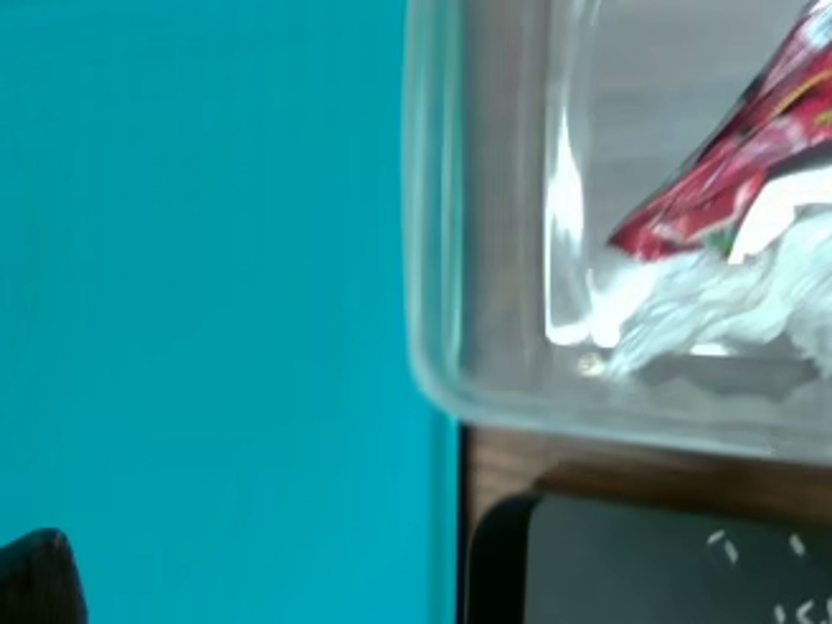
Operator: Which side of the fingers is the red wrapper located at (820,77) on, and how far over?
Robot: right 10.9 centimeters
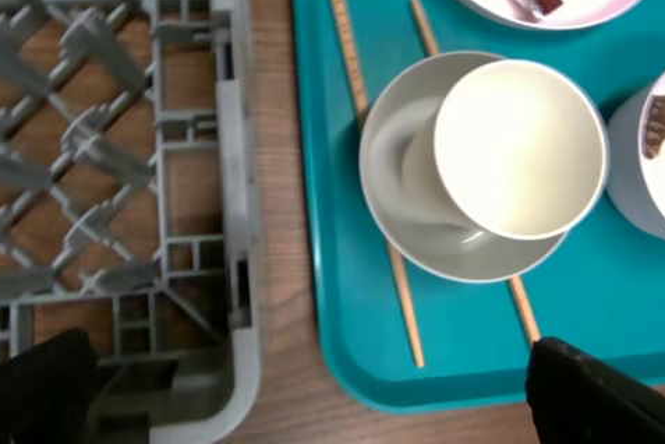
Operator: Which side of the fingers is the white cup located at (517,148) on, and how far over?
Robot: right 8.6 centimeters
